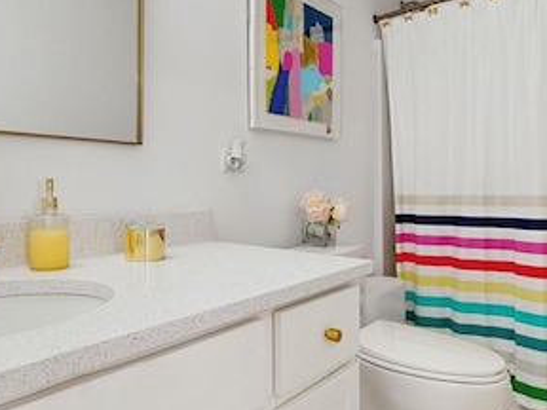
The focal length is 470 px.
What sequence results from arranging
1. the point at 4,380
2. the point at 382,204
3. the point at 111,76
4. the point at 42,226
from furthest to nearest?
the point at 382,204, the point at 111,76, the point at 42,226, the point at 4,380

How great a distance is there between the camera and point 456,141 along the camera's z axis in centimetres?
221

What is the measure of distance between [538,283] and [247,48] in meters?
1.51

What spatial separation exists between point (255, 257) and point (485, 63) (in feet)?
5.22

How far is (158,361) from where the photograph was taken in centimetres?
62

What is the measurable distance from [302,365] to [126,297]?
1.18 feet

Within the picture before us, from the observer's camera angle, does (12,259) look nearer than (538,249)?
Yes

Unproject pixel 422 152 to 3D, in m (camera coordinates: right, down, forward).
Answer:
(0.72, -0.26, 2.31)

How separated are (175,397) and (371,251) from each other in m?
1.88

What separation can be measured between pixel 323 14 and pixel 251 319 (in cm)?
158

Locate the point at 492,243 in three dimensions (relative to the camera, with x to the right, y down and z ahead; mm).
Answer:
(958, 166, 2126)

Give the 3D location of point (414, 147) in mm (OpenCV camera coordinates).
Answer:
(688, -291, 2332)

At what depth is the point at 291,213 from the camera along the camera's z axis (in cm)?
184

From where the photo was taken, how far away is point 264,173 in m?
1.70

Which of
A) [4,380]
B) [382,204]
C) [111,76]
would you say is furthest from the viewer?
[382,204]

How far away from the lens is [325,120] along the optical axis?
6.57 ft

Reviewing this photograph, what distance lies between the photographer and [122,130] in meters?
1.22

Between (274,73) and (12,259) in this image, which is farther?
(274,73)

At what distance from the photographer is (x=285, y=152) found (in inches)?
71.1

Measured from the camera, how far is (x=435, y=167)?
2.27 metres

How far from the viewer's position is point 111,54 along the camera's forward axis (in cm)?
118

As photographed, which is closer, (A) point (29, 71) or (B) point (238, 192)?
(A) point (29, 71)

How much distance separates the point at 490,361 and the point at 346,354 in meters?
0.68
